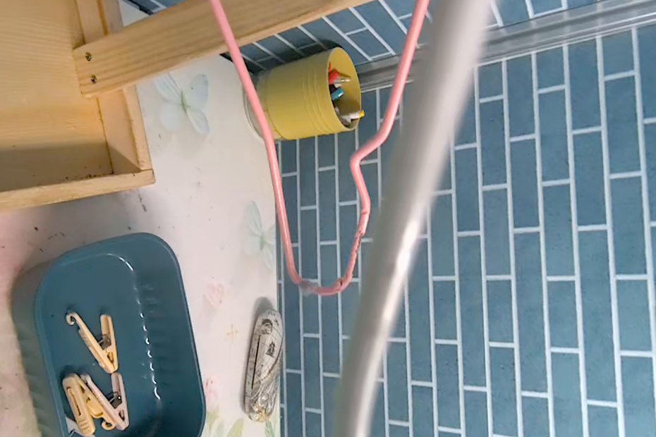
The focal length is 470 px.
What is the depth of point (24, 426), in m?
0.441
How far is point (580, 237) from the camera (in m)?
0.654
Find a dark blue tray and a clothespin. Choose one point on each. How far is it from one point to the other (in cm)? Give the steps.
Dark blue tray: pixel (116, 277), depth ~ 52.7 cm
Clothespin: pixel (101, 347), depth ~ 50.4 cm
Difference across the image ~ 6.8 cm
Depth difference = 52.7 - 50.4 = 2.3 cm
Distance = sqrt(difference across the image**2 + depth difference**2) = sqrt(6.8**2 + 2.3**2) = 7.2 cm
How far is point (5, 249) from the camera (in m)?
0.435
